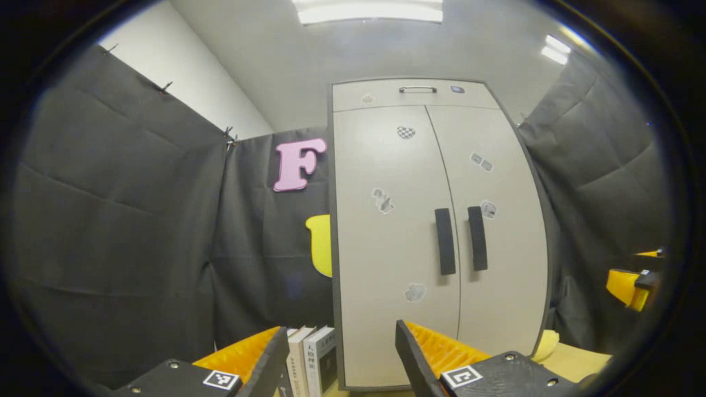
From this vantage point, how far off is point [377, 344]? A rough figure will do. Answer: Roughly 38cm
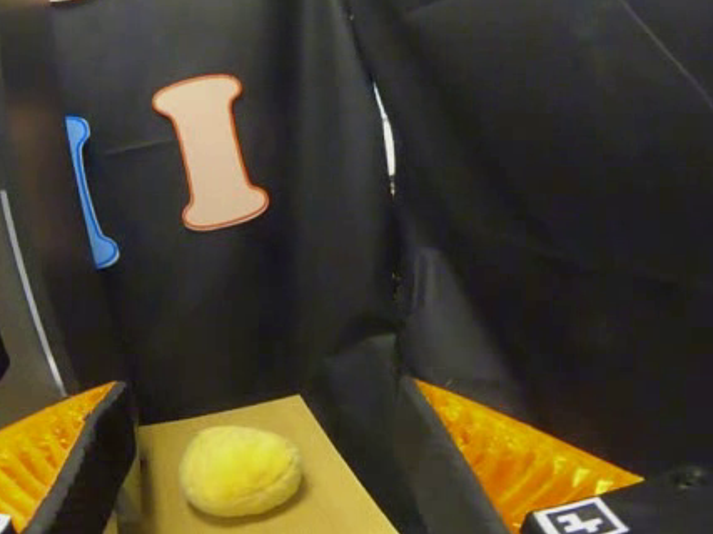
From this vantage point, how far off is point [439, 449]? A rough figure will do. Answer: Roughly 12cm
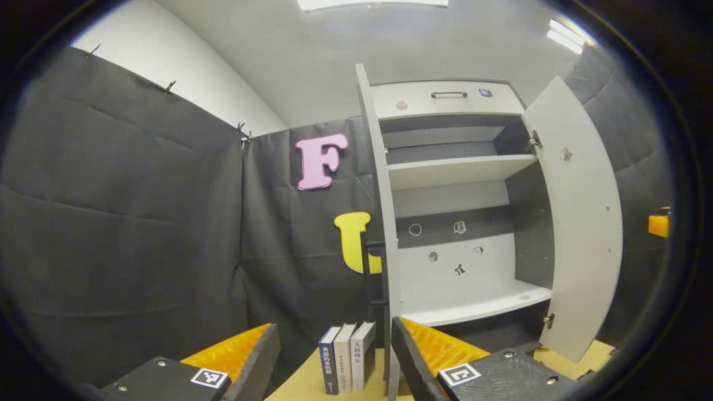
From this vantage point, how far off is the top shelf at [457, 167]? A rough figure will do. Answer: Roughly 60cm
